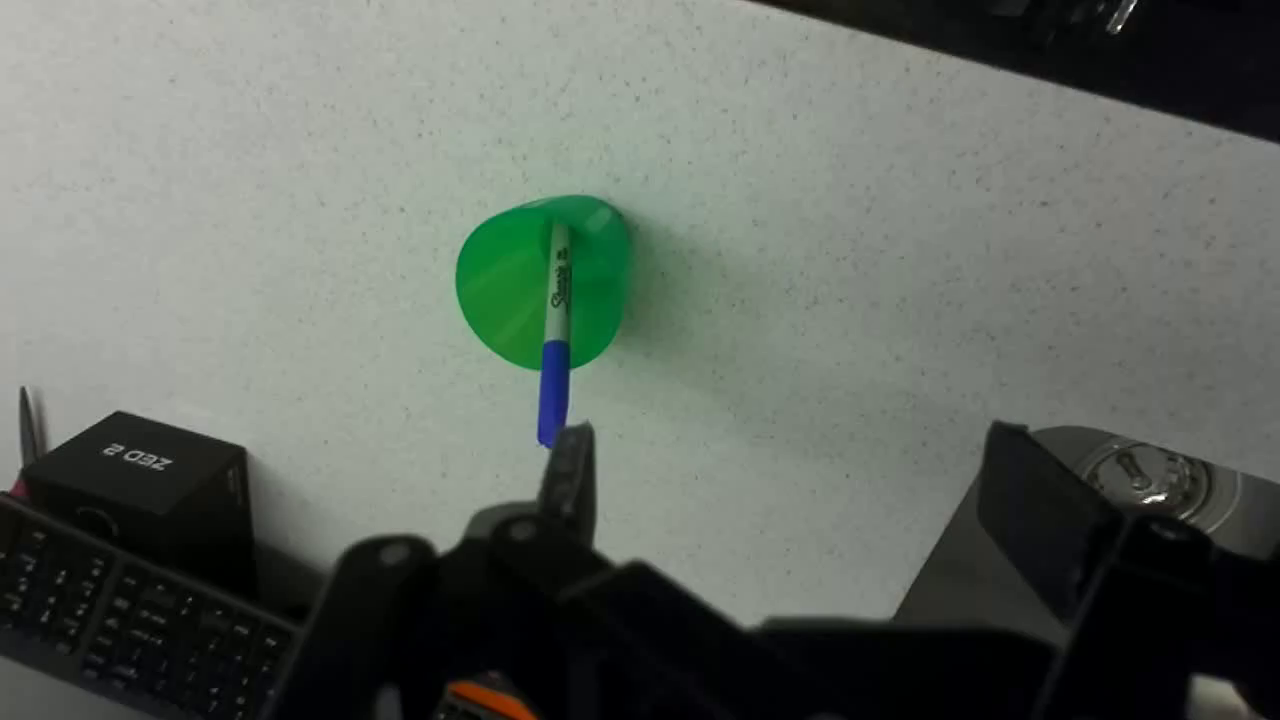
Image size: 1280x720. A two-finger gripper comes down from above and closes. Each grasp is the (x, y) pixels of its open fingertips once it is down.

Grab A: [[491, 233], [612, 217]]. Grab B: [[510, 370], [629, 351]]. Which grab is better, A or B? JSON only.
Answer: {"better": "B", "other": "finger_hits_object"}

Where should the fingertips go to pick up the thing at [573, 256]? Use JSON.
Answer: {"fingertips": [[442, 250], [625, 339]]}

